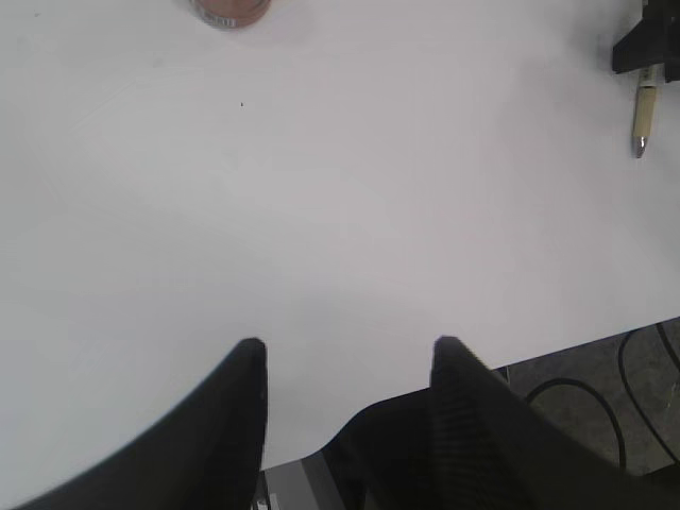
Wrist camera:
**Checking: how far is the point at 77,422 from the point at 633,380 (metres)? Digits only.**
1.421

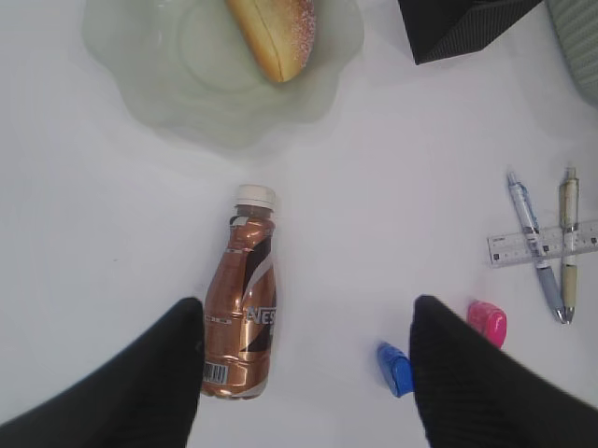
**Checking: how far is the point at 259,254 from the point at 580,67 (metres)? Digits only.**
0.354

